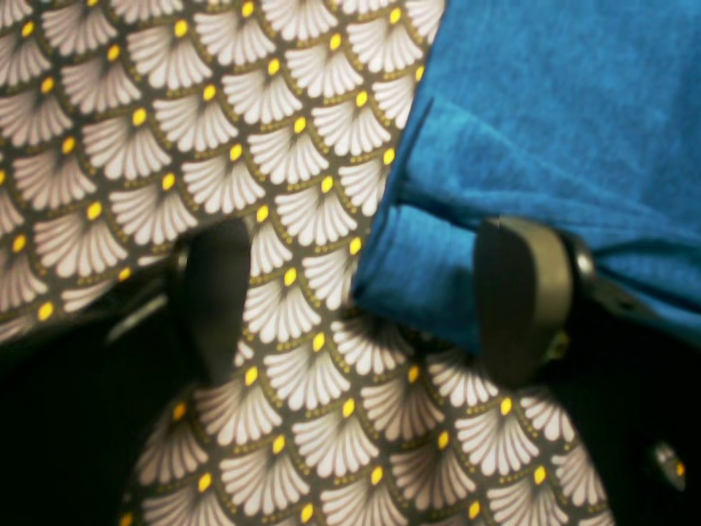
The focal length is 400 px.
The surface at x=358, y=481 sits 5.7 inches from the camera.
Comparing the surface at x=631, y=121 and the surface at x=552, y=306, the more distant object is the surface at x=631, y=121.
Going straight from the surface at x=250, y=397 to the surface at x=358, y=481 covers 2.0 inches.
Seen from the camera, the surface at x=416, y=69 lies at a depth of 6.6 inches.
Looking through the camera, the surface at x=326, y=251 is about 6.2 inches away.
